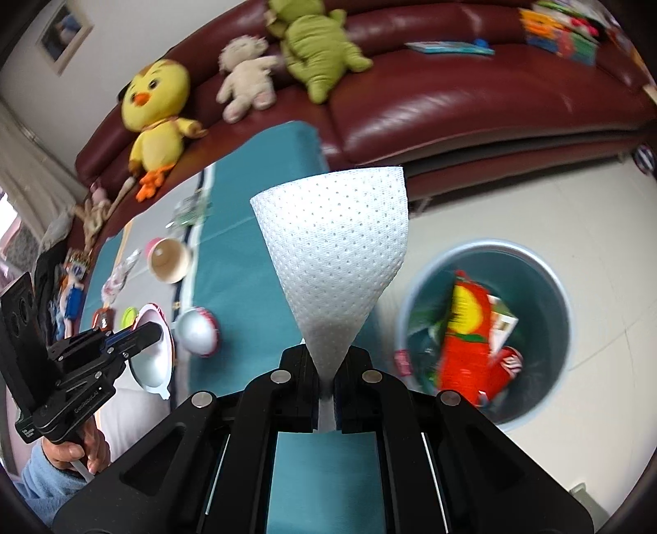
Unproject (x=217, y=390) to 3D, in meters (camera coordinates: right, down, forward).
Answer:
(-0.123, 0.143, 0.247)

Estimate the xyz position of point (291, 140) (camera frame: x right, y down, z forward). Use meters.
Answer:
(-0.060, -0.228, 0.420)

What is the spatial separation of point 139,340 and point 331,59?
826mm

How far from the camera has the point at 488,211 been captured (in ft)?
2.377

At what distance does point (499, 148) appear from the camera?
525 millimetres

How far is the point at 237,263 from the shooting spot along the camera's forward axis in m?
0.325

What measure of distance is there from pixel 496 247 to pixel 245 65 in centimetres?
97.5

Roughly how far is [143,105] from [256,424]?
1.082 meters

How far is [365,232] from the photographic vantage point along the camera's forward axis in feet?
0.205

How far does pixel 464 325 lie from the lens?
24.1 cm

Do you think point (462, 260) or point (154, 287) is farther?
point (154, 287)

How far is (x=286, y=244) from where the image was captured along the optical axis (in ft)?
0.221

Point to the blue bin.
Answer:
[550, 287]

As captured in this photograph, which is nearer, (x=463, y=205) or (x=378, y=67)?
(x=378, y=67)

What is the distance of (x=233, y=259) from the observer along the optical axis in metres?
0.332

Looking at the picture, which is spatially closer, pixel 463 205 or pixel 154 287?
pixel 154 287

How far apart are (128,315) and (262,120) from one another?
643 mm

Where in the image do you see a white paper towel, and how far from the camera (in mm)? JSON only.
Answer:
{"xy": [337, 263], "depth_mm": 65}

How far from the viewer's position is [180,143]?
811mm
